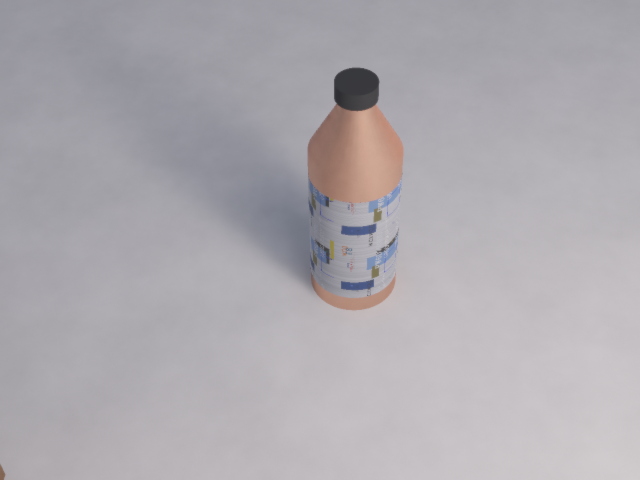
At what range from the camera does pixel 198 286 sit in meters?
0.802

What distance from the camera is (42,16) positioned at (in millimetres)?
1063

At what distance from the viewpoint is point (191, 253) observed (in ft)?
2.712

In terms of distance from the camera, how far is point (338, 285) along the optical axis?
2.509 feet

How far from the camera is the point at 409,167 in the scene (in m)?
0.895

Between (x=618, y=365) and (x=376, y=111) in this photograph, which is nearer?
(x=376, y=111)

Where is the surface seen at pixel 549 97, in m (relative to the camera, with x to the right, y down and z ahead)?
(0.219, -0.136, 0.959)

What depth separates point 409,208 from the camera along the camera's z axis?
859 millimetres

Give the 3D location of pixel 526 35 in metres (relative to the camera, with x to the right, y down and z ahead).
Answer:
(0.211, -0.209, 1.029)

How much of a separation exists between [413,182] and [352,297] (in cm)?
15.5

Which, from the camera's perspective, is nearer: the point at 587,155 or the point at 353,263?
the point at 353,263

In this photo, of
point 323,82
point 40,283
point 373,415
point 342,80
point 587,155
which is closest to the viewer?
point 342,80

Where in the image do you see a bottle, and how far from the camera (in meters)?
(354,196), 0.693 meters

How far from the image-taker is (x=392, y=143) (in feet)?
2.265

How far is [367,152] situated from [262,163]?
23.8 cm

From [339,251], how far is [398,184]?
0.223ft

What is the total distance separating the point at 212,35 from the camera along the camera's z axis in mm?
1036

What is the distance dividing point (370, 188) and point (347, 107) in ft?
0.200
